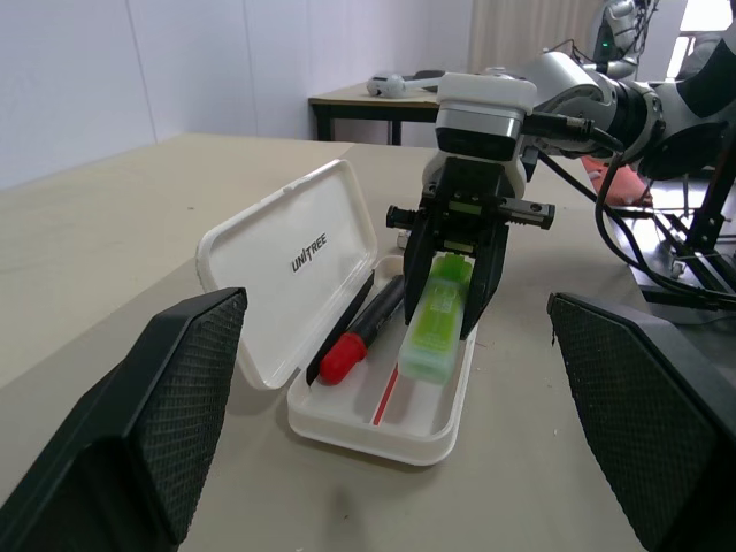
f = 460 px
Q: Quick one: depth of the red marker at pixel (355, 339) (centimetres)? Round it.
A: 27 cm
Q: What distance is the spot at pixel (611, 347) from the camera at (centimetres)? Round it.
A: 8 cm
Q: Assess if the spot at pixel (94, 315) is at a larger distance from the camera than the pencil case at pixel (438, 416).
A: yes
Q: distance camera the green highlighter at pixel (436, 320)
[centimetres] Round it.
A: 22 cm
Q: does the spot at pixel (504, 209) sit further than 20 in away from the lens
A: no
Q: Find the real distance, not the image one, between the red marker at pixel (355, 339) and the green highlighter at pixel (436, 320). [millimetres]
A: 61 mm
